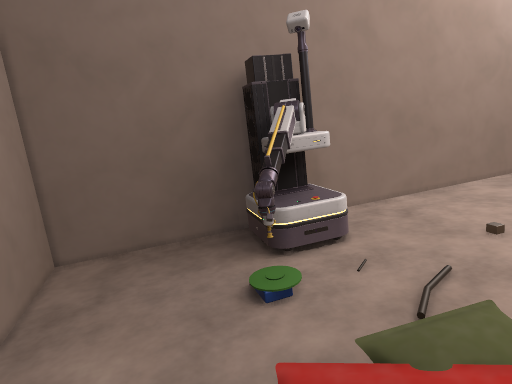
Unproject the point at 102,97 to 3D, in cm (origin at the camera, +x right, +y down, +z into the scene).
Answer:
(-87.3, -53.7, 192.8)

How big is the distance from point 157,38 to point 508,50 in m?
2.757

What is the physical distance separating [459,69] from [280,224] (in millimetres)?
2050

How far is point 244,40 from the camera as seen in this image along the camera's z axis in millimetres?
2117

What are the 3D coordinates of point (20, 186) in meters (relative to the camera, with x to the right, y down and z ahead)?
(-1.171, -0.027, 1.687)

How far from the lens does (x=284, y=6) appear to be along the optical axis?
2159 millimetres

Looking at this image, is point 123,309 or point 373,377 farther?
point 123,309

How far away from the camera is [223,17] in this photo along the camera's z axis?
2.058 metres

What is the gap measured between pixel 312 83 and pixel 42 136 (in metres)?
1.672

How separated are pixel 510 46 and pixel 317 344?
119.56 inches

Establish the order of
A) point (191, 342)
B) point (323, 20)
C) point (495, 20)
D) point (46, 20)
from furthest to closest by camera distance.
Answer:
point (495, 20)
point (323, 20)
point (46, 20)
point (191, 342)

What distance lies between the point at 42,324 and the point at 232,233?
1.147 meters

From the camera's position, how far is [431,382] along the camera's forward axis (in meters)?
0.686

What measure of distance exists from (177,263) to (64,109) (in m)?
1.059

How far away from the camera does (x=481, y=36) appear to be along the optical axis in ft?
8.724

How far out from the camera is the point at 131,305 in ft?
4.691

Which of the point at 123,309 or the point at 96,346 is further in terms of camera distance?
the point at 123,309

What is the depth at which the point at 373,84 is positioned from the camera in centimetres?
243.8

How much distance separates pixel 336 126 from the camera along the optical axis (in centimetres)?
240.1

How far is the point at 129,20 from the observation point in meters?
1.909

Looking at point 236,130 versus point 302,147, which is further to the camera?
point 236,130

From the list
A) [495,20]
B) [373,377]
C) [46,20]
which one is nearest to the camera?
[373,377]

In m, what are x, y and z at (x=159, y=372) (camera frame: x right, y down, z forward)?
(-0.286, 0.536, 1.007)
